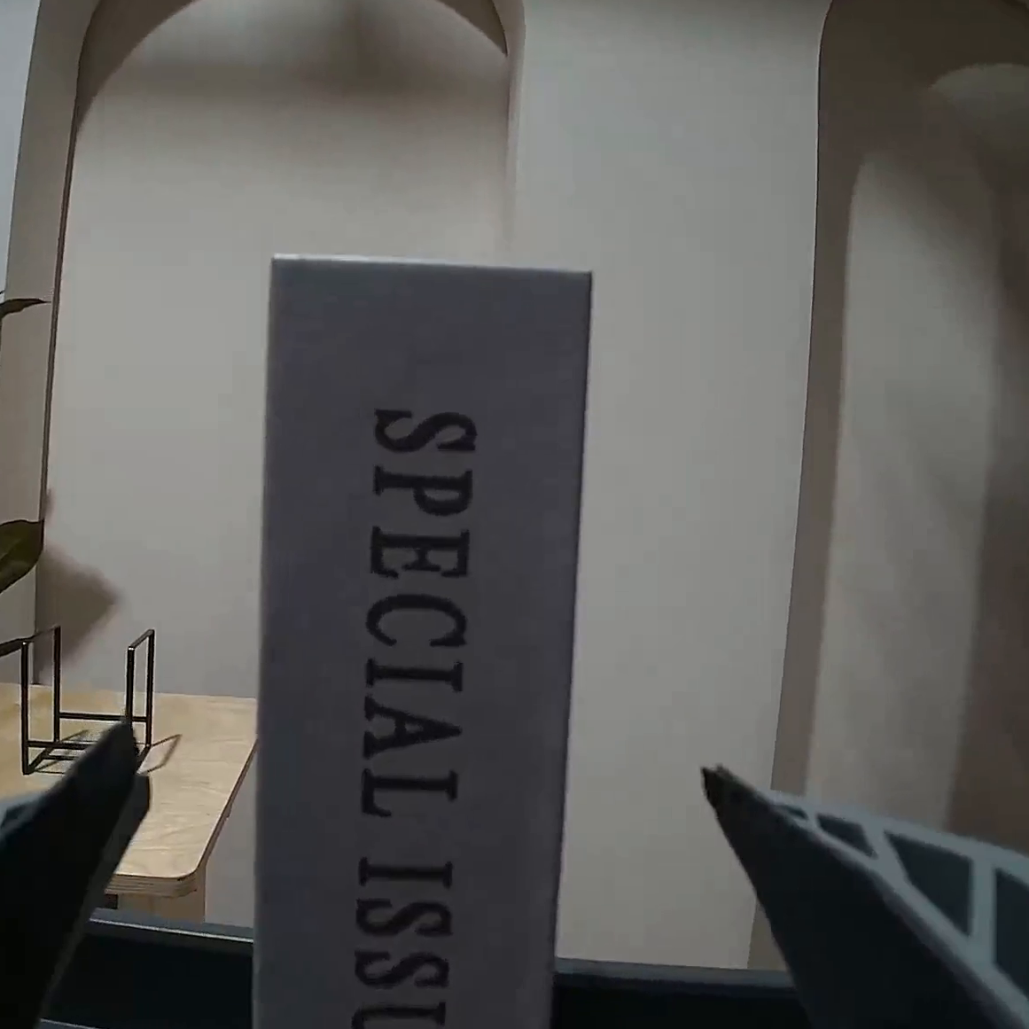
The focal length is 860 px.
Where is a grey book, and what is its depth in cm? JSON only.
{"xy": [424, 406], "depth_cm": 10.3}
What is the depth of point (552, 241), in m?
1.340
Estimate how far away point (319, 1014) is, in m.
0.110
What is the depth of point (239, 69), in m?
1.498
